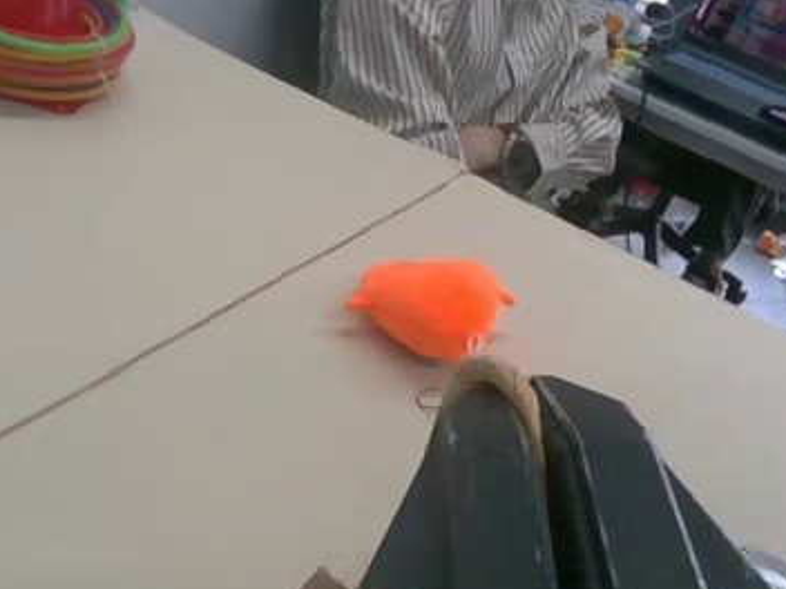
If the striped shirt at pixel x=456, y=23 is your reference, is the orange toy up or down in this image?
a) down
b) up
a) down
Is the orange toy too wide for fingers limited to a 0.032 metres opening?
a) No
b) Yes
b) Yes
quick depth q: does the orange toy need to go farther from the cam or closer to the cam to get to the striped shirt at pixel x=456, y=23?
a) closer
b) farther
b) farther
